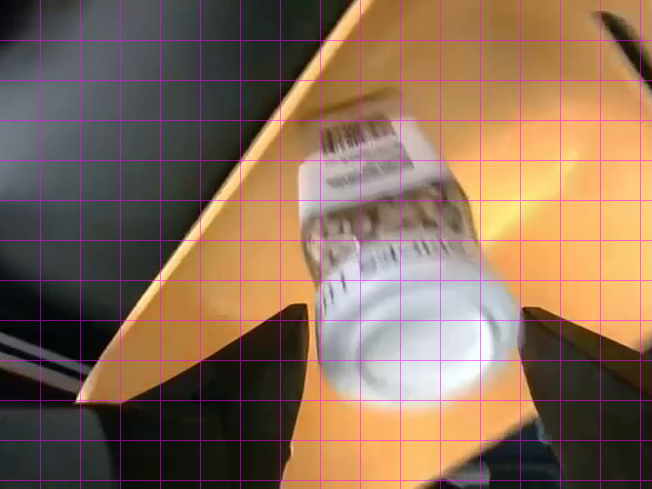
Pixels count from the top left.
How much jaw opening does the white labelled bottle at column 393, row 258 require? Maybe 1.6 in.
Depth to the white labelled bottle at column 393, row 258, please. 3.5 in or so.
